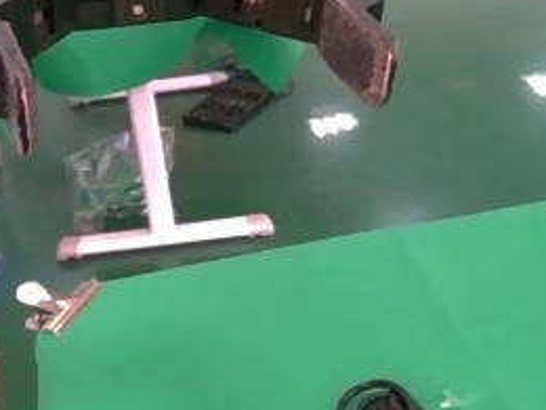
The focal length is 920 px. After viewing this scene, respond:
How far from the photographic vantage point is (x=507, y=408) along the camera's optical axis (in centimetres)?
65.6

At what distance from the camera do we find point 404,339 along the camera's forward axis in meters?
0.734

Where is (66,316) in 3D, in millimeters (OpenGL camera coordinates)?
(-181, -98, -787)

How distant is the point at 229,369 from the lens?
715 mm

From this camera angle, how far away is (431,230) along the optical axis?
87.7cm

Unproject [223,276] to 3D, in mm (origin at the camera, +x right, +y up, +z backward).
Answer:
(-46, -66, -828)

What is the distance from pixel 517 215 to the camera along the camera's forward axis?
2.912ft

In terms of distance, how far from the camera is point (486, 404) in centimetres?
66.3

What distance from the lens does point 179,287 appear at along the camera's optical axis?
81.8 centimetres

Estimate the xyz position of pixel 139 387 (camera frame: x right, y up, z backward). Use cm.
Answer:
(-10.4, -14.2, -70.1)

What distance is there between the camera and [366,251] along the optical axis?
2.793ft

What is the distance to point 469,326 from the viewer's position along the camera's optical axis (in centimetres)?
74.3
